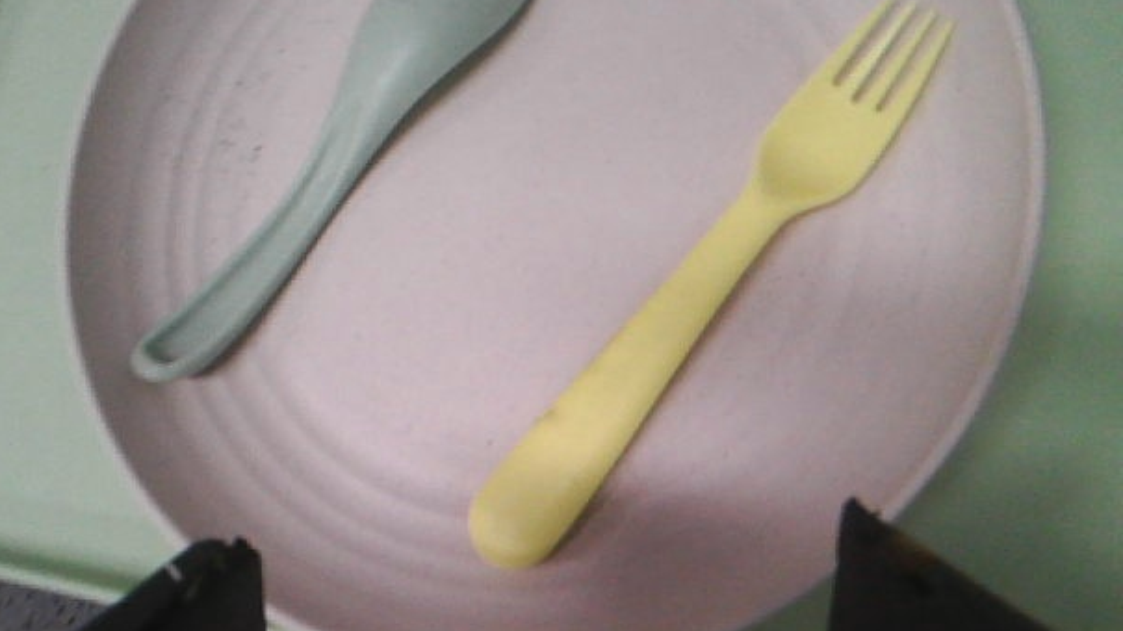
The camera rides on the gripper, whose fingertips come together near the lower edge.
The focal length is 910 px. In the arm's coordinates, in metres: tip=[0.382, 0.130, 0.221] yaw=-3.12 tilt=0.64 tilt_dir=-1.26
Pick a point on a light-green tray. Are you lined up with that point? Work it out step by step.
Light-green tray: pixel (36, 505)
Where the gripper would land, going straight down: (625, 593)
Offset right in the image ≈ -0.156 m
Offset up in the image ≈ 0.025 m
Image right, in the arm's axes = (cos(yaw), sin(yaw)) = (cos(-3.12), sin(-3.12)) = (-1.000, -0.022)
Image up, in the arm's axes = (-sin(yaw), cos(yaw)) = (0.022, -1.000)
Move = offset right × image right + offset up × image up = -0.156 × (-1.000, -0.022) + 0.025 × (0.022, -1.000) = (0.157, -0.022) m
New position = tip + move = (0.382, 0.130) + (0.157, -0.022) = (0.539, 0.108) m
Length of the move = √(0.157² + (-0.022)²) = 0.159 m
Lined up (within 0.02 m)? 0.159 ≥ 0.02, so no
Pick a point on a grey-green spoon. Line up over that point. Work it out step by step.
Grey-green spoon: pixel (448, 0)
Where the gripper would land, going straight down: (625, 593)
Offset right in the image ≈ -0.037 m
Offset up in the image ≈ 0.146 m
Image right, in the arm's axes = (cos(yaw), sin(yaw)) = (cos(-3.12), sin(-3.12)) = (-1.000, -0.022)
Image up, in the arm's axes = (-sin(yaw), cos(yaw)) = (0.022, -1.000)
Move = offset right × image right + offset up × image up = -0.037 × (-1.000, -0.022) + 0.146 × (0.022, -1.000) = (0.040, -0.145) m
New position = tip + move = (0.382, 0.130) + (0.040, -0.145) = (0.422, -0.015) m
Length of the move = √(0.040² + (-0.145)²) = 0.150 m
Lined up before moving (within 0.02 m)? 0.150 ≥ 0.02, so no
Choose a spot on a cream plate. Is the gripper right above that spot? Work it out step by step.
Cream plate: pixel (518, 221)
Where the gripper would land, going straight down: (625, 593)
Offset right in the image ≈ -0.024 m
Offset up in the image ≈ 0.091 m
Image right, in the arm's axes = (cos(yaw), sin(yaw)) = (cos(-3.12), sin(-3.12)) = (-1.000, -0.022)
Image up, in the arm's axes = (-sin(yaw), cos(yaw)) = (0.022, -1.000)
Move = offset right × image right + offset up × image up = -0.024 × (-1.000, -0.022) + 0.091 × (0.022, -1.000) = (0.026, -0.090) m
New position = tip + move = (0.382, 0.130) + (0.026, -0.090) = (0.408, 0.040) m
Length of the move = √(0.026² + (-0.090)²) = 0.094 m
Lined up (within 0.02 m)? 0.094 ≥ 0.02, so no
